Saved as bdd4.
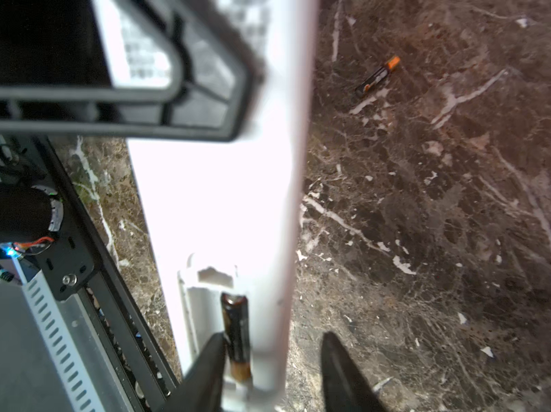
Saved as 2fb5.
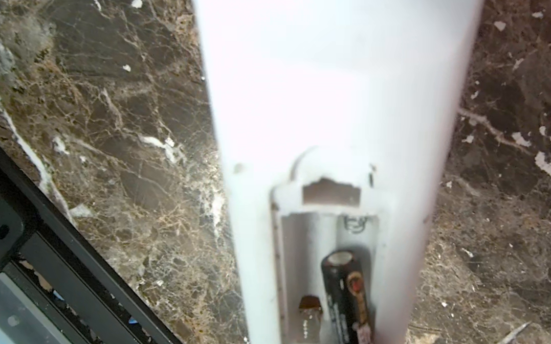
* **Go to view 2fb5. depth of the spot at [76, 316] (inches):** 11.1
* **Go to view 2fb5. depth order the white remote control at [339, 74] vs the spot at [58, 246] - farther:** spot at [58, 246]
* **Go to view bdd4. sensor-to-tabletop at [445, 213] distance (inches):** 8.0
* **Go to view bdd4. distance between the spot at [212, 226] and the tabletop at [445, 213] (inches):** 8.5
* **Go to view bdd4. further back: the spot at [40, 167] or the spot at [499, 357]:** spot at [40, 167]
